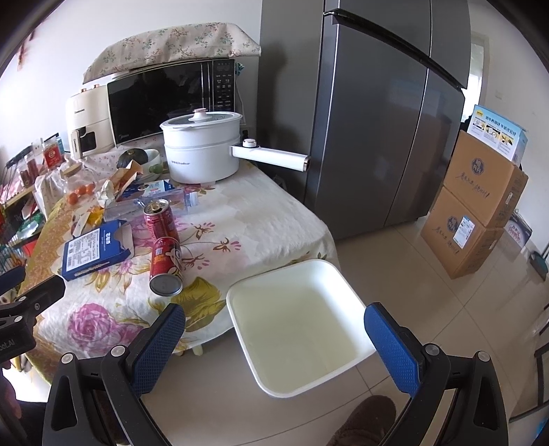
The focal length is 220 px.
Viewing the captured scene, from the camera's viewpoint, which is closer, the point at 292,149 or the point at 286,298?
the point at 286,298

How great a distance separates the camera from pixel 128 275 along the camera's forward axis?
31.1 centimetres

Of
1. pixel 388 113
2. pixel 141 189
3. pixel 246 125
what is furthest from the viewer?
pixel 246 125

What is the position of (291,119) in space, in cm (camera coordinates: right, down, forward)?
(5.7, -36.0, 68.4)

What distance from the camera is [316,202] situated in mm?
652

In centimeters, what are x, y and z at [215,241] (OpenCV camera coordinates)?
(-11.1, 3.3, 39.3)

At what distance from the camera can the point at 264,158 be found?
1.709ft

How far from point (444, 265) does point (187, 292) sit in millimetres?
1049

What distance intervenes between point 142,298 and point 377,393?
0.610 meters

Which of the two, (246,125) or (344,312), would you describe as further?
(246,125)

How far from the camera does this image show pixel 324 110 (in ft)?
1.652

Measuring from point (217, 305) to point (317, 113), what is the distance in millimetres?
538

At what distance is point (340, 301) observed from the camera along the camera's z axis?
0.399 metres

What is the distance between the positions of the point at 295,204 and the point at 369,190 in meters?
0.364

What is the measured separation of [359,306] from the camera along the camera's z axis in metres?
0.350

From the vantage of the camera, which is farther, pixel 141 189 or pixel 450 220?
pixel 450 220

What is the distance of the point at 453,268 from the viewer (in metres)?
0.716

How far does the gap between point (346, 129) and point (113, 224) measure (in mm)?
614

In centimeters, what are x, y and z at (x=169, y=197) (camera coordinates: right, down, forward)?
(-22.9, -6.0, 43.1)

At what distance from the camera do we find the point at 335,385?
0.428 metres

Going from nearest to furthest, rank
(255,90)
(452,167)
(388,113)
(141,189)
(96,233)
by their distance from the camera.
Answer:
1. (96,233)
2. (141,189)
3. (388,113)
4. (452,167)
5. (255,90)

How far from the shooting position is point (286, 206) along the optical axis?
49.8cm

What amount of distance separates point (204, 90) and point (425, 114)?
31.58 inches
